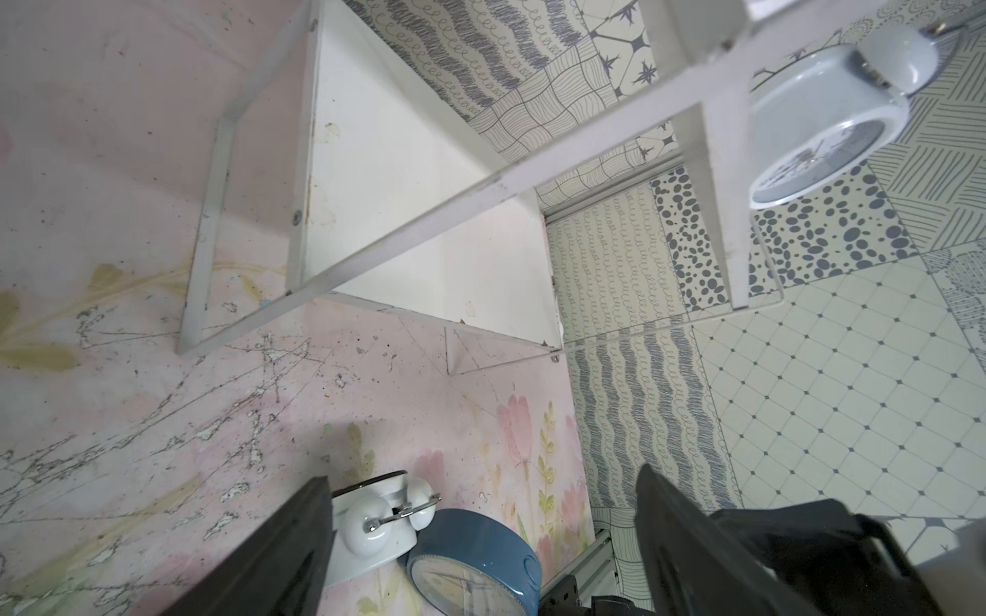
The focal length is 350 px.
Operator: Along the gripper's pointing direction, would the white clock lie beyond a 0.2 m advance? Yes or no?
Robot: no
Operator: lateral offset of the white clock from the gripper fingers?
Robot: right 0.186 m
Operator: If I want the jaws centered on the white clock vertically in the wrist view, how far up or down do I go?
Robot: up 0.090 m
